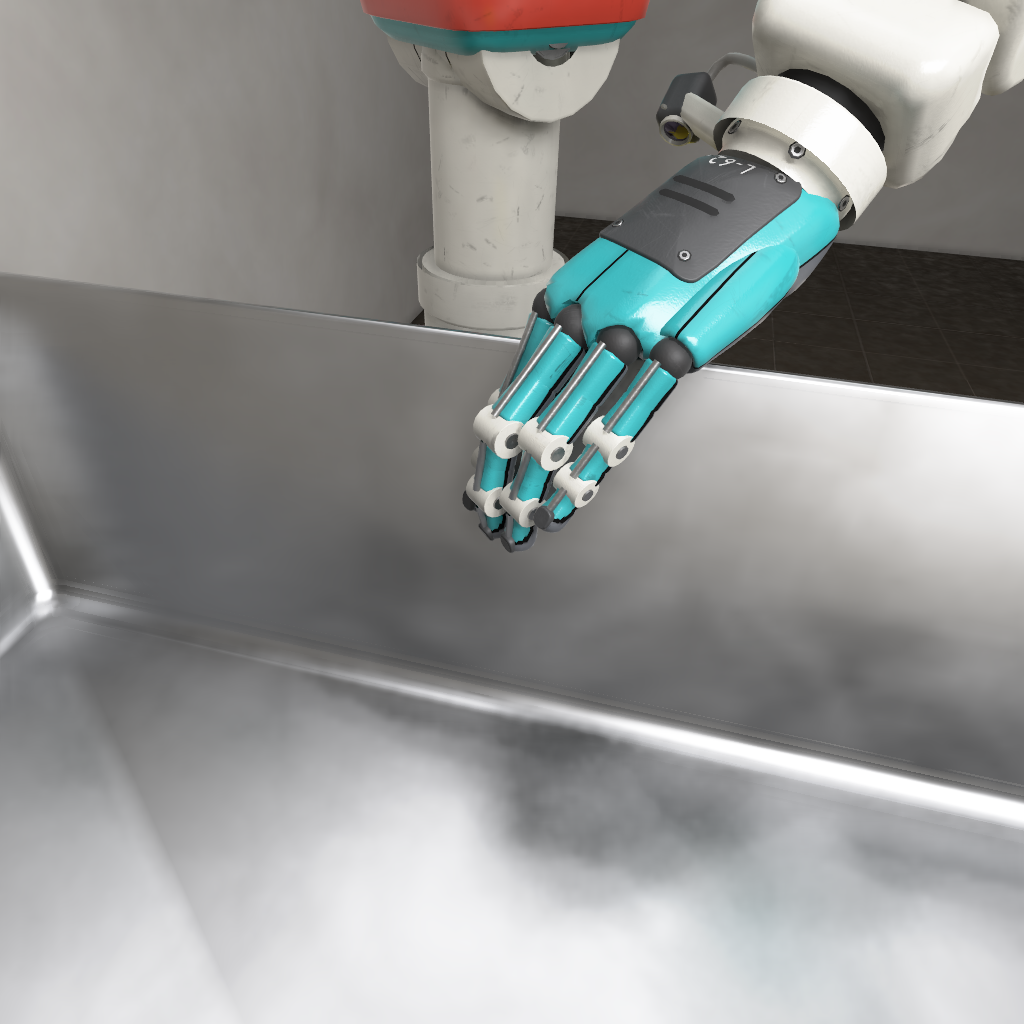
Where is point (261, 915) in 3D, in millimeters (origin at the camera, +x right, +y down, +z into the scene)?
(-68, 110, 204)

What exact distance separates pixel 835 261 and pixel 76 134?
309.5 cm

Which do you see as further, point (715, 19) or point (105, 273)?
point (715, 19)

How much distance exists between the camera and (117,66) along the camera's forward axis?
119.7 centimetres

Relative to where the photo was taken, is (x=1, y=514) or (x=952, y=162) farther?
(x=952, y=162)

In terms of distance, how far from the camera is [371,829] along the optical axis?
225mm

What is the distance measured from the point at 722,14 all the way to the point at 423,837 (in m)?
3.80

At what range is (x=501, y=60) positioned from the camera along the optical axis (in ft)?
1.42

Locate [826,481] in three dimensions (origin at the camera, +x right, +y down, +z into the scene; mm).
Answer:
(86, -8, 204)

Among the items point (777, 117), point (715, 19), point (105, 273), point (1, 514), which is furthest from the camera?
point (715, 19)

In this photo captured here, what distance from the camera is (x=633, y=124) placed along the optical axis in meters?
3.50

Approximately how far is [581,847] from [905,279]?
354.6 centimetres

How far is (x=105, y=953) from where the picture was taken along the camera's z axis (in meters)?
0.20

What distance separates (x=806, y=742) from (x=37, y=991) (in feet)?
0.74

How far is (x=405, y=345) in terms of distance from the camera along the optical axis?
0.710 feet

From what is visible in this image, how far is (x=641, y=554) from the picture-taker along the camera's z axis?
22.8 cm

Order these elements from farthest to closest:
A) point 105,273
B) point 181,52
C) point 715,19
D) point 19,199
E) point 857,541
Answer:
point 715,19, point 181,52, point 105,273, point 19,199, point 857,541

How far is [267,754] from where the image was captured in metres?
0.24

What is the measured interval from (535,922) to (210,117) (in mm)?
1616

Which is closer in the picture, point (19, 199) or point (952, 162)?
point (19, 199)

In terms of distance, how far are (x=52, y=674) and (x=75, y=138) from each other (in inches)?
46.73

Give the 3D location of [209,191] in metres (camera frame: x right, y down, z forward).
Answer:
(-0.594, -0.629, 1.468)

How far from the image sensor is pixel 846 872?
21.8cm
